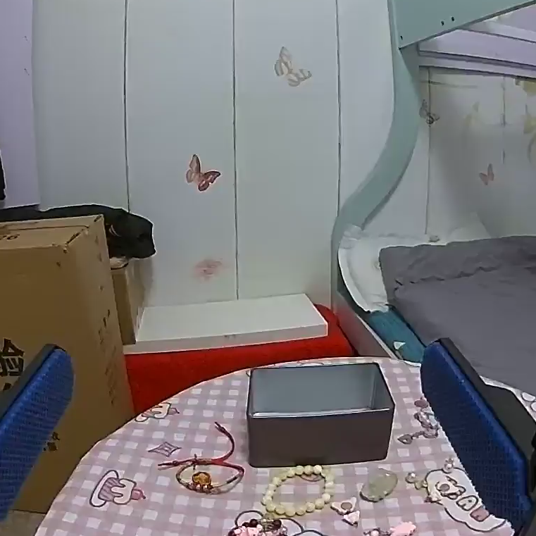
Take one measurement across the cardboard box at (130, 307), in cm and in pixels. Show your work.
Actual span ~ 27.2 cm
Edges: (126, 258), (134, 343)
Span in the image = sqrt((134 - 126)**2 + (343 - 258)**2) = 85 px
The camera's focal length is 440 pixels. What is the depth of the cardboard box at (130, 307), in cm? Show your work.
Depth = focal length * actual span / span in the image = 440 * 27.2 / 85 = 140.8 cm
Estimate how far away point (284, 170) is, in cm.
161.2
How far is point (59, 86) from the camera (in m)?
1.441
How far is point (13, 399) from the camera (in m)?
0.081
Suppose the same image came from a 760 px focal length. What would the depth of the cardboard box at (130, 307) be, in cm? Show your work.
Depth = focal length * actual span / span in the image = 760 * 27.2 / 85 = 243.2 cm
